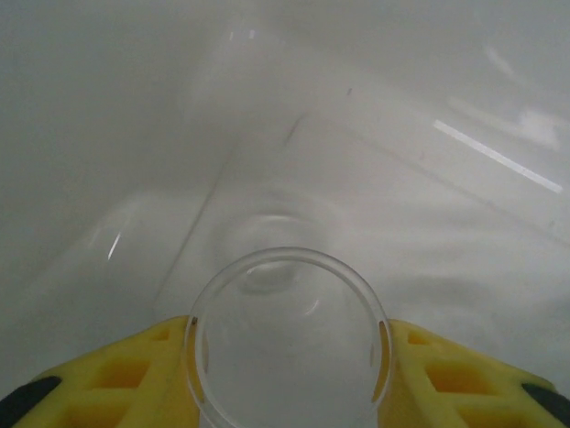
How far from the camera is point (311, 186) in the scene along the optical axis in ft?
0.531

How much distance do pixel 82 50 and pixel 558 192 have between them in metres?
0.230

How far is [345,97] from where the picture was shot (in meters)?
0.162

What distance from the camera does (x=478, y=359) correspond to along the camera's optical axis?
0.231 feet

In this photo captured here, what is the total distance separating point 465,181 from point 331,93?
73mm

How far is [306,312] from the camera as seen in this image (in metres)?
0.102

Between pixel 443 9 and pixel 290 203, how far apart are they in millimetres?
116

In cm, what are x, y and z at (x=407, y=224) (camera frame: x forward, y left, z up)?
(16.1, -5.5, -0.5)

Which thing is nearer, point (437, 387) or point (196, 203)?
point (437, 387)

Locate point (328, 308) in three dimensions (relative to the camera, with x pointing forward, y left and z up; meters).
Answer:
(0.103, -0.012, -0.027)

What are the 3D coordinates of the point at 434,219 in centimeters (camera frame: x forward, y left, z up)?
(16.1, -6.8, -0.2)

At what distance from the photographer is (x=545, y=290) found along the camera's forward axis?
6.31 inches

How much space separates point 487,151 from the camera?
0.533ft

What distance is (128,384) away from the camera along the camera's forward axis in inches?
2.83

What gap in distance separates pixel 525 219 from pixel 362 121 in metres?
0.086

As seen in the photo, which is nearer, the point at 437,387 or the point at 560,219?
the point at 437,387

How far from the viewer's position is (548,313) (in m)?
0.160

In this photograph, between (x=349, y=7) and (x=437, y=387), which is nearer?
(x=437, y=387)

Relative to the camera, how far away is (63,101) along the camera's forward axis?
0.164 m

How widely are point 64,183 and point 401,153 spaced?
15.6 cm

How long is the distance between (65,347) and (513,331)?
20.5 cm
